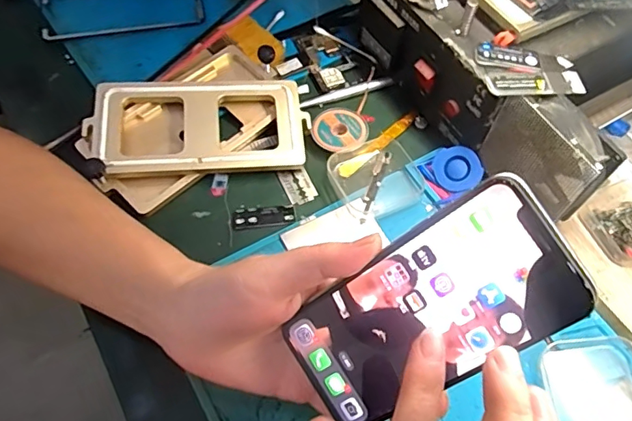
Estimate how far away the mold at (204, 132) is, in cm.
37.7
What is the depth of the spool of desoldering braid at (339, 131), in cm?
40.0
